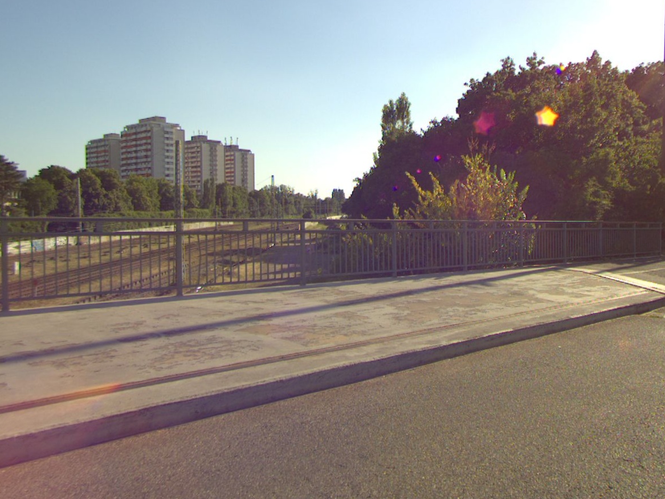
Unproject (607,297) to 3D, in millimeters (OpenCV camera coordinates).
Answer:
(4544, 758, 9291)

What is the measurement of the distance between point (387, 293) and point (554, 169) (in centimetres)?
1531

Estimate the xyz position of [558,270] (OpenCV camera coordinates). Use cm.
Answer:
(539, 48, 1343)

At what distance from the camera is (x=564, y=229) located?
16.3m

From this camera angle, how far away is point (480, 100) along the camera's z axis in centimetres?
3160

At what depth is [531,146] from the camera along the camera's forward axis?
24.2 m

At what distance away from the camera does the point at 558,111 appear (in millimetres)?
23260

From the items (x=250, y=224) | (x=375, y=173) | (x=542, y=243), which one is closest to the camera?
(x=250, y=224)

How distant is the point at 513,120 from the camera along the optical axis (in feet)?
77.6

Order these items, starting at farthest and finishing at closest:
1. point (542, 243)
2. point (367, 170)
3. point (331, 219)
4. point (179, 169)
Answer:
point (179, 169) → point (367, 170) → point (542, 243) → point (331, 219)

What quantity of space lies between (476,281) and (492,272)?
1.88m

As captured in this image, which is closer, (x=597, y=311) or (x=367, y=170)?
(x=597, y=311)

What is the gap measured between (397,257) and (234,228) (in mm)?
6084

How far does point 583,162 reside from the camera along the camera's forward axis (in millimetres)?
20701

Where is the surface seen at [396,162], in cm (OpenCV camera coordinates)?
(302, -392, 2634)

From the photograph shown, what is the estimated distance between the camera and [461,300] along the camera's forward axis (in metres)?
8.82

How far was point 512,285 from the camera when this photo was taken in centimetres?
1071

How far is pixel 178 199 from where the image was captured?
55898mm

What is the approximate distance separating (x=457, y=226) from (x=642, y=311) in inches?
238

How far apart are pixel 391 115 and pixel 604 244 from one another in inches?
1252

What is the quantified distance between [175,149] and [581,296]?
5140 cm

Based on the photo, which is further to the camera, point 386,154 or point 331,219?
point 386,154

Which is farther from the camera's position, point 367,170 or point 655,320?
point 367,170
